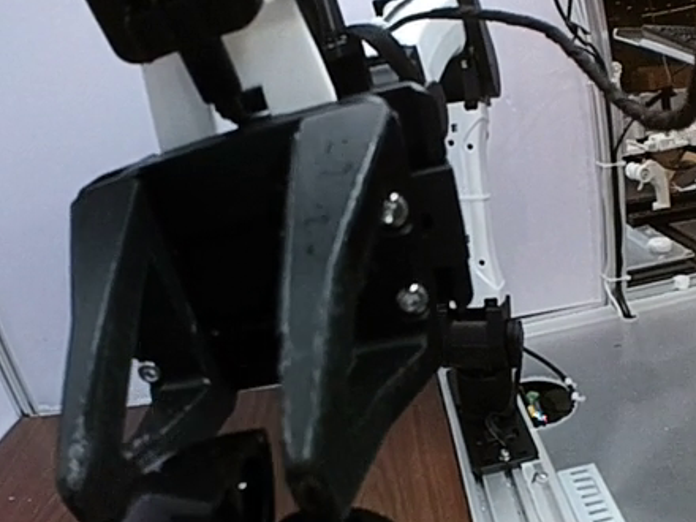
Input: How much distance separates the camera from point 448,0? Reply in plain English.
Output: I'd say 39.7 centimeters.
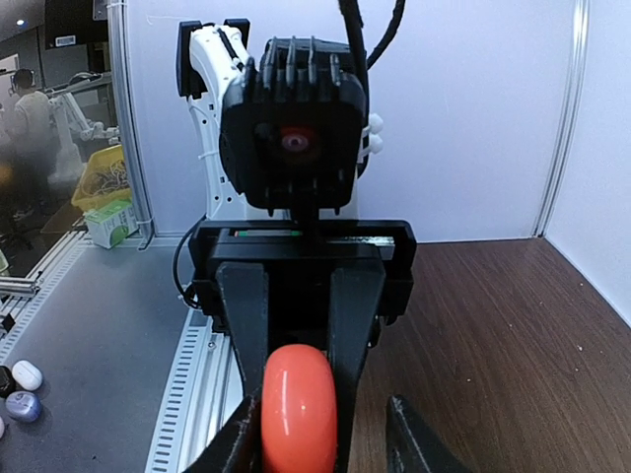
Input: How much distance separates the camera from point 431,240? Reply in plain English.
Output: I'd say 79.6 centimeters.
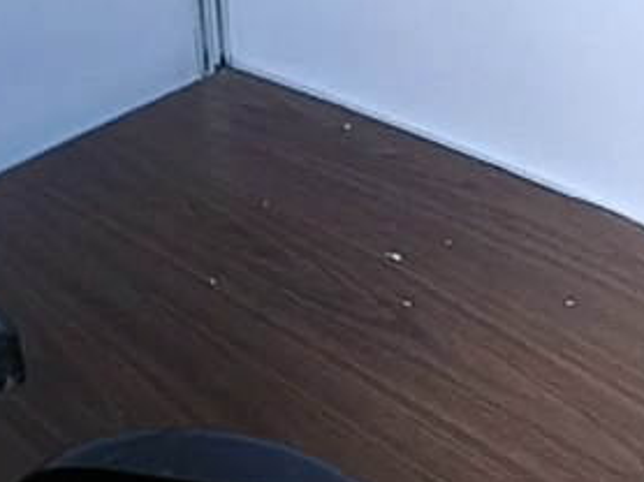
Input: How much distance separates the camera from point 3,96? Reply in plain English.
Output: I'd say 74.9 centimeters.
